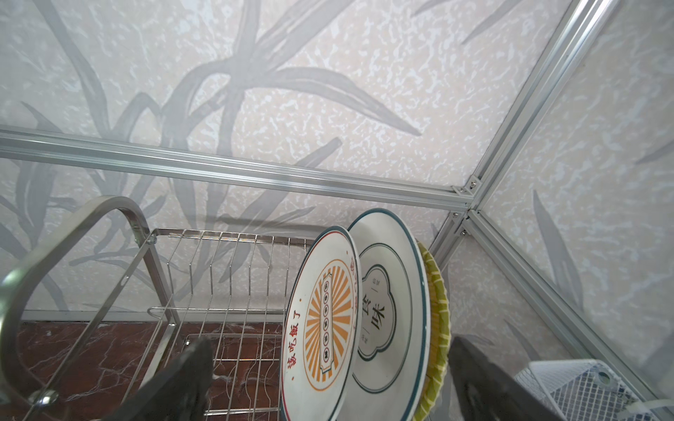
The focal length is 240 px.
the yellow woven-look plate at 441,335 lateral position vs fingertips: 8.3 cm right
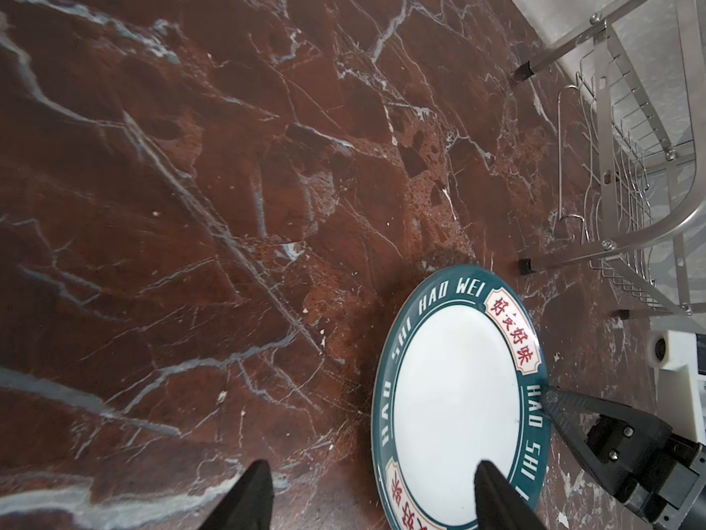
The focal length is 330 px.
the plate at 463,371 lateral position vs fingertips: 6.8 cm right
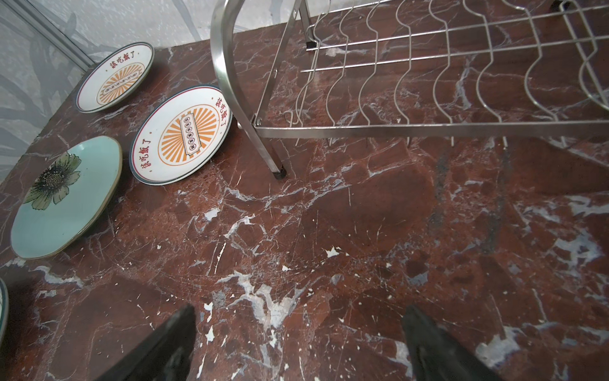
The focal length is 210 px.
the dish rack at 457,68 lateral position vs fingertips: 19.6 cm right
